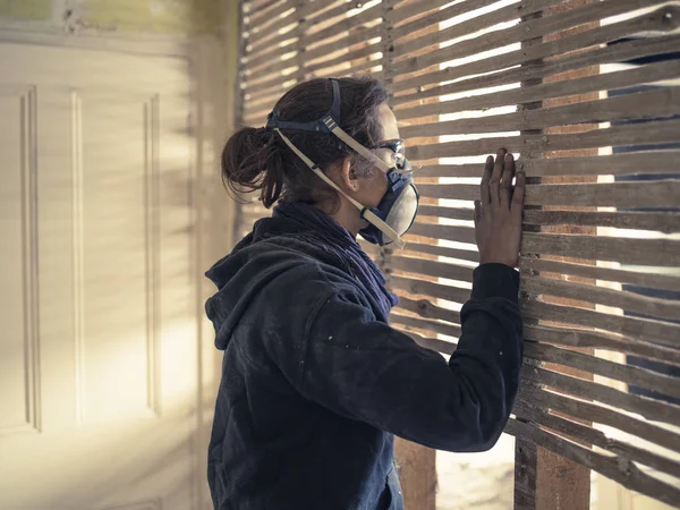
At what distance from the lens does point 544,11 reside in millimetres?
1131

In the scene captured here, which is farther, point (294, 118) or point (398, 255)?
point (398, 255)

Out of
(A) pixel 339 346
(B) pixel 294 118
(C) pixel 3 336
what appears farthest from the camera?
(C) pixel 3 336

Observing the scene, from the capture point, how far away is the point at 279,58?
2.17m

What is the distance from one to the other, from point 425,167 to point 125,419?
1.31 m

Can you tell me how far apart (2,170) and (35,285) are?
33 cm

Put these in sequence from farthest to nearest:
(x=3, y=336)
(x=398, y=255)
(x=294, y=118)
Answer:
(x=3, y=336)
(x=398, y=255)
(x=294, y=118)

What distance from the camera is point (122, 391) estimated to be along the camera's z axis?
7.07ft

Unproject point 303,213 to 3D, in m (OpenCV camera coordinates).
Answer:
(-0.06, -0.07, 1.20)

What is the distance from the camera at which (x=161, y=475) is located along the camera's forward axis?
7.29ft

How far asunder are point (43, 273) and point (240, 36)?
945mm

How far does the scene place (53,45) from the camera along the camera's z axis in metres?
2.02

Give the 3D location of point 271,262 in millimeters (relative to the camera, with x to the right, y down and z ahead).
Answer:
(-103, 11, 1068)

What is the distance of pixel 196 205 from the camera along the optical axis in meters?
2.26

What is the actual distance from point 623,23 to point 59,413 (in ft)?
5.92

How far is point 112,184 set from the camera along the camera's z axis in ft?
6.97

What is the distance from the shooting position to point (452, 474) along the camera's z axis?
2074mm

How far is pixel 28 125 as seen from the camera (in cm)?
201

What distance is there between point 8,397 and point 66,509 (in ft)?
1.23

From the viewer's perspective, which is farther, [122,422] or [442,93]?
[122,422]

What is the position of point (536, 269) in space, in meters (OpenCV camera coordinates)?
(0.31, 0.02, 1.14)

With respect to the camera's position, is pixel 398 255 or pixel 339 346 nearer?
pixel 339 346

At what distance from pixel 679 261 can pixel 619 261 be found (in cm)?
9
